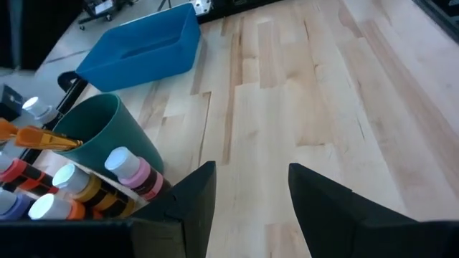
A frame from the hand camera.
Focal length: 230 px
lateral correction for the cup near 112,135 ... Left
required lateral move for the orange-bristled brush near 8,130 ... Left
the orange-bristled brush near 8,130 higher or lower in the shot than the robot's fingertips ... Higher
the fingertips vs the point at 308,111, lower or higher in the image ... Lower
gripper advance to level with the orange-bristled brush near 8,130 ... 3.9 inches
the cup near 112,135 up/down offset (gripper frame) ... 1.2 inches down
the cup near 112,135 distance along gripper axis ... 5.0 inches
